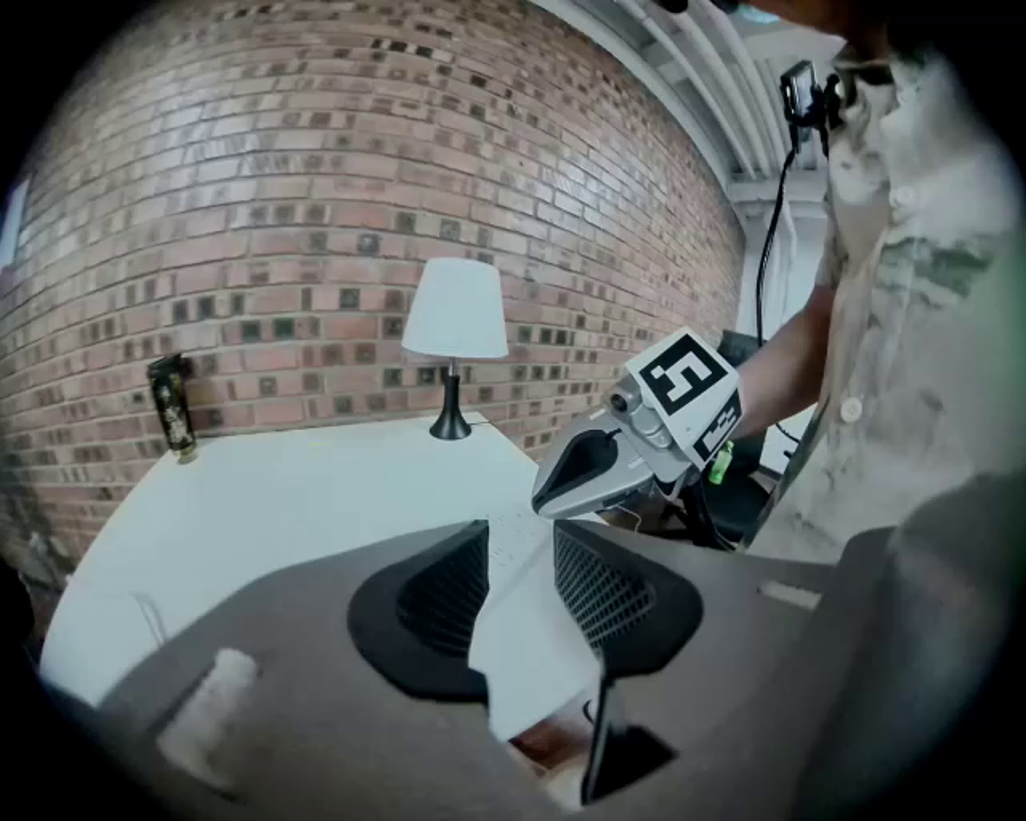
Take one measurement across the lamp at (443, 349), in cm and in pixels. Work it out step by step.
Actual span: about 19.5 cm
Opposite edges: (403, 349), (507, 349)
Span in pixels = 507 - 403 = 104 px
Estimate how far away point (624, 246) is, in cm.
74.4
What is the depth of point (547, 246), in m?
0.61
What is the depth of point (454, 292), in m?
0.40
